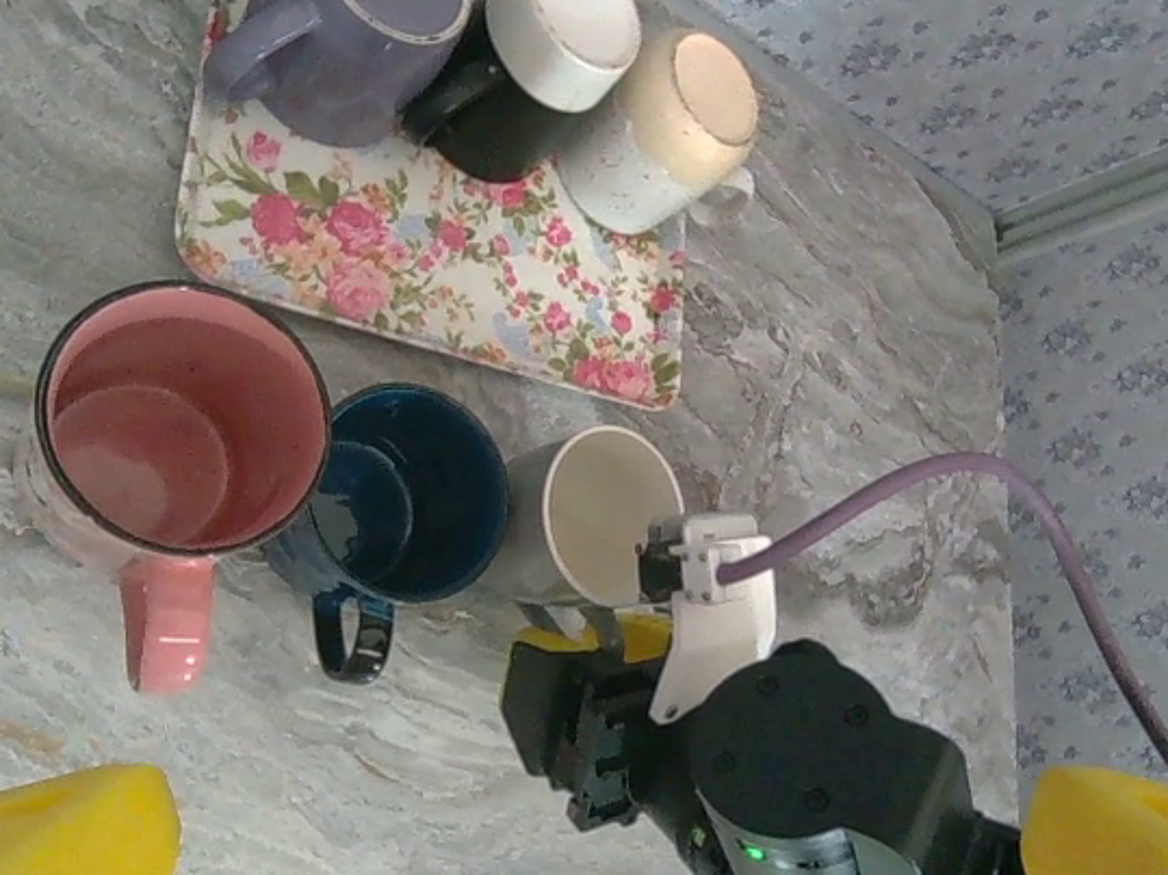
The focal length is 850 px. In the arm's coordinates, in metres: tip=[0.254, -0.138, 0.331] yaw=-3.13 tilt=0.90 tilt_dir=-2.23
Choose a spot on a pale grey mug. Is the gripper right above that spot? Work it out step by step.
Pale grey mug: at (610, 514)
Spot straight below the gripper: (119, 715)
Offset right in the image ~ 0.192 m
Offset up in the image ~ 0.093 m
Image right, in the arm's axes = (cos(yaw), sin(yaw)) = (cos(-3.13), sin(-3.13)) = (-1.000, -0.012)
Image up, in the arm's axes = (-sin(yaw), cos(yaw)) = (0.012, -1.000)
Move = offset right * image right + offset up * image up = 0.192 * (-1.000, -0.012) + 0.093 * (0.012, -1.000) = (-0.191, -0.095) m
Target = tip + move = (0.254, -0.138) + (-0.191, -0.095) = (0.063, -0.233) m
Length of the move = sqrt((-0.191)**2 + (-0.095)**2) = 0.213 m
Lined up (within 0.02 m)? 0.213 >= 0.02, so no
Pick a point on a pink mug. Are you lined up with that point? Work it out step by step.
Pink mug: at (176, 427)
Spot straight below the gripper: (119, 715)
Offset right in the image ~ 0.007 m
Offset up in the image ~ 0.119 m
Image right, in the arm's axes = (cos(yaw), sin(yaw)) = (cos(-3.13), sin(-3.13)) = (-1.000, -0.012)
Image up, in the arm's axes = (-sin(yaw), cos(yaw)) = (0.012, -1.000)
Move = offset right * image right + offset up * image up = 0.007 * (-1.000, -0.012) + 0.119 * (0.012, -1.000) = (-0.006, -0.119) m
Target = tip + move = (0.254, -0.138) + (-0.006, -0.119) = (0.248, -0.257) m
Length of the move = sqrt((-0.006)**2 + (-0.119)**2) = 0.119 m
Lined up (within 0.02 m)? 0.119 >= 0.02, so no
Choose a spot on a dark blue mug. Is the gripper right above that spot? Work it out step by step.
Dark blue mug: at (404, 494)
Spot straight below the gripper: (119, 715)
Offset right in the image ~ 0.113 m
Offset up in the image ~ 0.104 m
Image right, in the arm's axes = (cos(yaw), sin(yaw)) = (cos(-3.13), sin(-3.13)) = (-1.000, -0.012)
Image up, in the arm's axes = (-sin(yaw), cos(yaw)) = (0.012, -1.000)
Move = offset right * image right + offset up * image up = 0.113 * (-1.000, -0.012) + 0.104 * (0.012, -1.000) = (-0.112, -0.105) m
Target = tip + move = (0.254, -0.138) + (-0.112, -0.105) = (0.142, -0.243) m
Length of the move = sqrt((-0.112)**2 + (-0.105)**2) = 0.154 m
Lined up (within 0.02 m)? 0.154 >= 0.02, so no
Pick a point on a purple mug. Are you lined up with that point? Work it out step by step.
Purple mug: at (352, 50)
Spot straight below the gripper: (119, 715)
Offset right in the image ~ 0.048 m
Offset up in the image ~ 0.278 m
Image right, in the arm's axes = (cos(yaw), sin(yaw)) = (cos(-3.13), sin(-3.13)) = (-1.000, -0.012)
Image up, in the arm's axes = (-sin(yaw), cos(yaw)) = (0.012, -1.000)
Move = offset right * image right + offset up * image up = 0.048 * (-1.000, -0.012) + 0.278 * (0.012, -1.000) = (-0.045, -0.279) m
Target = tip + move = (0.254, -0.138) + (-0.045, -0.279) = (0.209, -0.417) m
Length of the move = sqrt((-0.045)**2 + (-0.279)**2) = 0.283 m
Lined up (within 0.02 m)? 0.283 >= 0.02, so no
